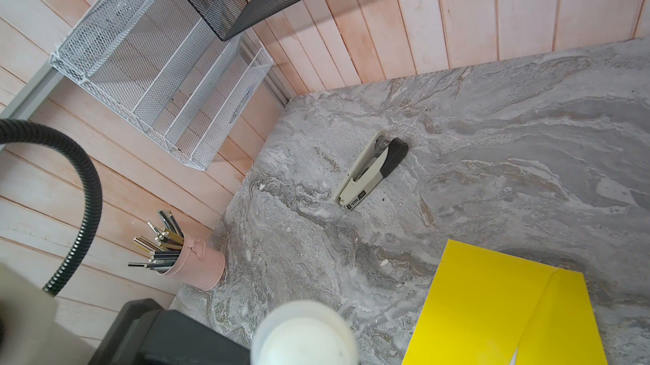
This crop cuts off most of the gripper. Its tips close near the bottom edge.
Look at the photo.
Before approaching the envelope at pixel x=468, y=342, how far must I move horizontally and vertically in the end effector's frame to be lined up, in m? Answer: You'd move 0.19 m to the right and 0.16 m down.
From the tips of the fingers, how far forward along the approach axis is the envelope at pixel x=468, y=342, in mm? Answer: About 130 mm.
